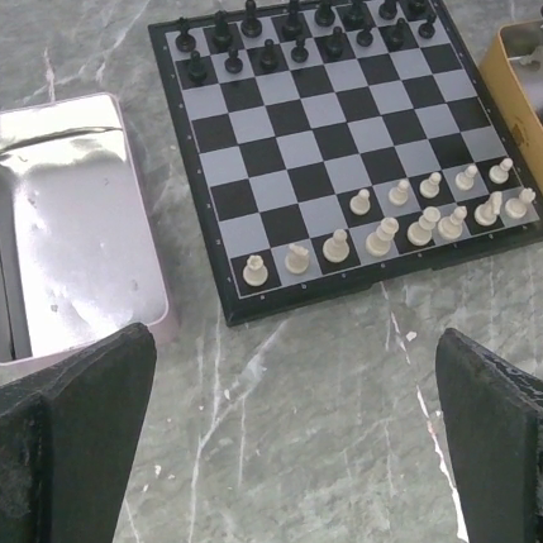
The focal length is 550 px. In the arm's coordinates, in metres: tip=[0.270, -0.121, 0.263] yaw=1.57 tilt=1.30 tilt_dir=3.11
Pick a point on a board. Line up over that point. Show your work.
Board: at (323, 127)
Where the gripper would land: (265, 438)
Error right in the picture ≈ 0.035 m
Error up in the picture ≈ 0.252 m
Picture right, in the arm's axes = (cos(yaw), sin(yaw)) = (cos(1.57), sin(1.57)) = (0.001, 1.000)
Picture up, in the arm's axes = (-sin(yaw), cos(yaw)) = (-1.000, 0.001)
Move = error right × picture right + error up × picture up = 0.035 × (0.001, 1.000) + 0.252 × (-1.000, 0.001) = (-0.252, 0.035) m
New position = tip + move = (0.270, -0.121) + (-0.252, 0.035) = (0.018, -0.086) m
Length of the move = √((-0.252)² + 0.035²) = 0.254 m
Lined up already (within 0.02 m)? 0.254 ≥ 0.02, so no
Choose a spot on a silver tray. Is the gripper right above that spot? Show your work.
Silver tray: at (70, 277)
Where the gripper would land: (265, 438)
Error right in the picture ≈ -0.152 m
Error up in the picture ≈ 0.111 m
Picture right, in the arm's axes = (cos(yaw), sin(yaw)) = (cos(1.57), sin(1.57)) = (0.001, 1.000)
Picture up, in the arm's axes = (-sin(yaw), cos(yaw)) = (-1.000, 0.001)
Move = error right × picture right + error up × picture up = -0.152 × (0.001, 1.000) + 0.111 × (-1.000, 0.001) = (-0.111, -0.152) m
New position = tip + move = (0.270, -0.121) + (-0.111, -0.152) = (0.159, -0.273) m
Length of the move = √((-0.111)² + (-0.152)²) = 0.188 m
Lined up (within 0.02 m)? 0.188 ≥ 0.02, so no
